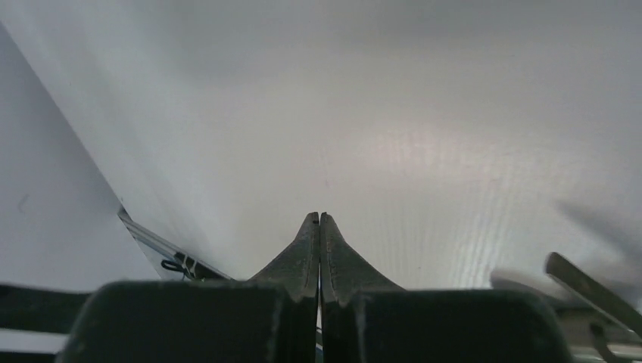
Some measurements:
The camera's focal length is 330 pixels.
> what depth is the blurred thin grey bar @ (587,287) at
roughly 6.1 inches
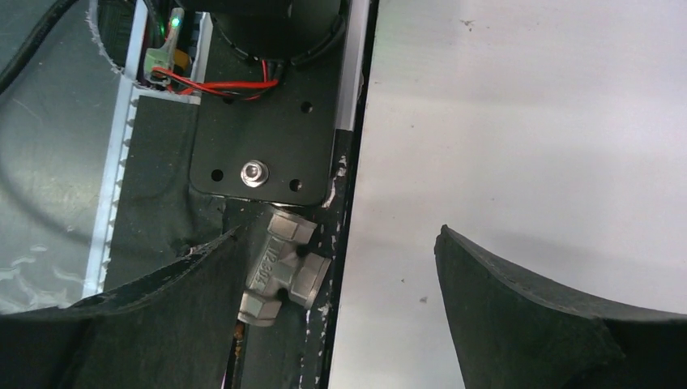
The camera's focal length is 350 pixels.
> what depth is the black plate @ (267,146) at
roughly 7.0 inches
